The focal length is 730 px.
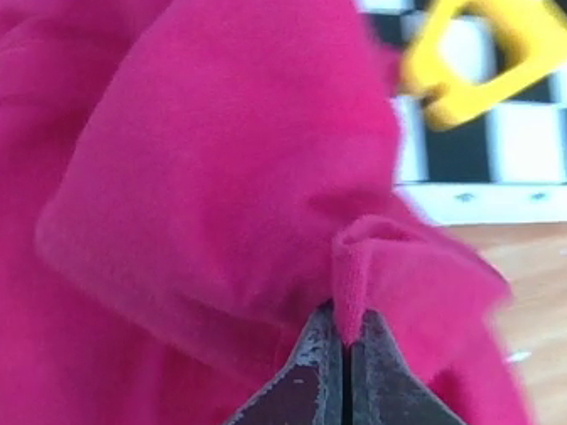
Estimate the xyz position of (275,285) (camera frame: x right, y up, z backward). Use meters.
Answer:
(-0.001, -0.017, -0.168)

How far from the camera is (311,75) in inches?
7.20

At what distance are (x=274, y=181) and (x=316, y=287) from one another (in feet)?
0.115

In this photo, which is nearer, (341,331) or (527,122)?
(341,331)

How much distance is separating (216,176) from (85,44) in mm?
83

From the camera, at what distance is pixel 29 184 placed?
0.764 ft

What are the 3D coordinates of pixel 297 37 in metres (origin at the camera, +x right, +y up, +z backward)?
(0.004, 0.043, -0.181)

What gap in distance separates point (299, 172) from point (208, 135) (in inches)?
0.95

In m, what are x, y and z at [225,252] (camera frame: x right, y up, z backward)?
(-0.014, -0.010, -0.179)

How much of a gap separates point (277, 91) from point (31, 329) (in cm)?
10.7

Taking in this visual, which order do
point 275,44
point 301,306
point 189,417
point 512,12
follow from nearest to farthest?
point 301,306
point 275,44
point 189,417
point 512,12

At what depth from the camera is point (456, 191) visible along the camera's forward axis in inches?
11.93

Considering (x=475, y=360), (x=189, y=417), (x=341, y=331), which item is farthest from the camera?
(x=475, y=360)

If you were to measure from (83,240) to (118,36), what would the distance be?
0.074 metres

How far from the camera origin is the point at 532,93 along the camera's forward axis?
0.323 metres

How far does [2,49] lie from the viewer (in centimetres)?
23.4

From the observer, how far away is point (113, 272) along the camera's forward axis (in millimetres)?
193

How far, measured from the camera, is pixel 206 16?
0.598 ft

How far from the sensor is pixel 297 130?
0.608ft

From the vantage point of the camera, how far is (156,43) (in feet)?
0.609

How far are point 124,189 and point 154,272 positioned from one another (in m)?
0.022

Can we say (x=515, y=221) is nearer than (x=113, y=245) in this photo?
No

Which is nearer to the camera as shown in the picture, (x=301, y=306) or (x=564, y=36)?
(x=301, y=306)
